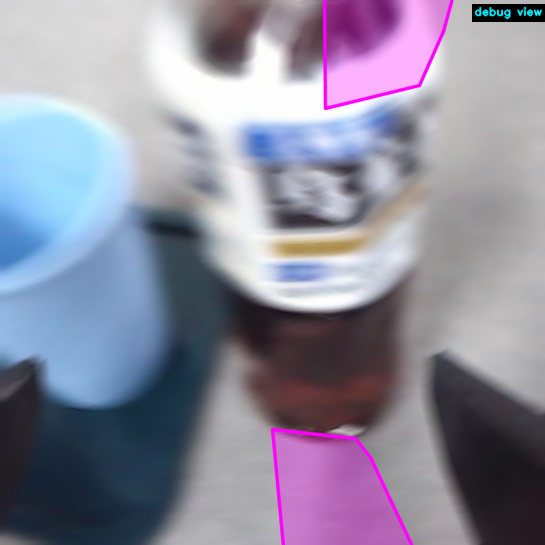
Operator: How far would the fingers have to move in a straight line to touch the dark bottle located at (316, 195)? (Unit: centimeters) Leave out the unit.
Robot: 4.5
